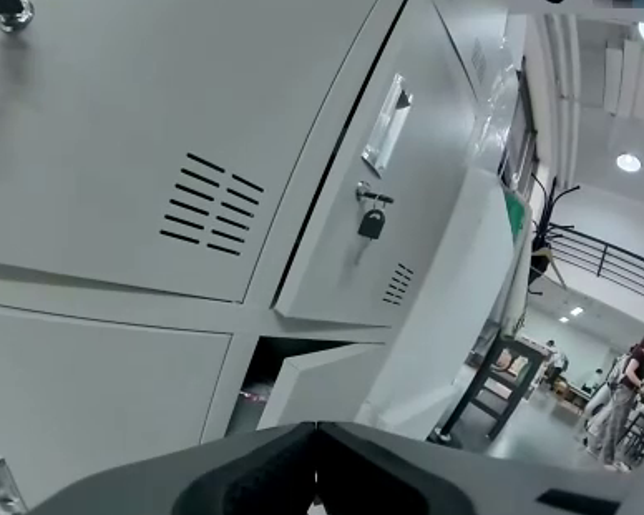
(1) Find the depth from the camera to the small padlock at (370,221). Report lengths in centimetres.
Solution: 22.4 centimetres
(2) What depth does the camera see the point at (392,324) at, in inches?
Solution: 16.1 inches
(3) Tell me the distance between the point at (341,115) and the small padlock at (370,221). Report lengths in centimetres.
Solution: 10.8 centimetres
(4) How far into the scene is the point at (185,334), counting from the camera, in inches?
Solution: 7.3 inches
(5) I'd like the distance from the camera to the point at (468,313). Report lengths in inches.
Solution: 22.4 inches
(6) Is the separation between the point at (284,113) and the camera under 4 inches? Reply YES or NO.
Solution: NO
